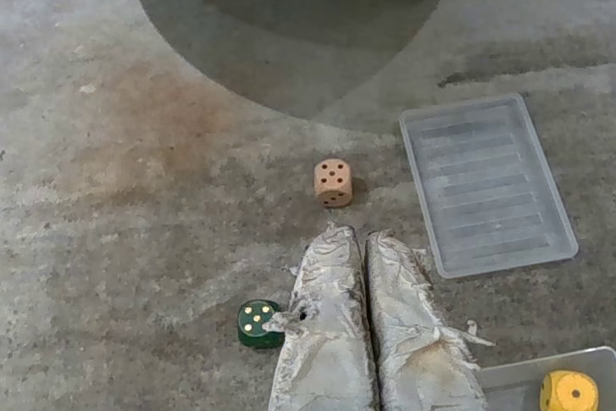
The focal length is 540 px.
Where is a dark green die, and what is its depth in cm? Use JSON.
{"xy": [258, 323], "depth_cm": 66.5}
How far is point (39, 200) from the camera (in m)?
0.826
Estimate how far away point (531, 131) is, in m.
0.783
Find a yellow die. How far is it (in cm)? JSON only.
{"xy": [569, 397], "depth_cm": 59.4}
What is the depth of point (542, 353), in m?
0.671
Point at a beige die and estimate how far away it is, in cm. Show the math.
Pixel: (333, 183)
Edge pixels: (333, 158), (333, 208)
Span in pixels = 208 - 158 = 50 px
Actual span ≈ 6.7 cm
Distance from the camera = focal length * actual span / span in pixels = 540 * 6.7 / 50 = 72.4 cm
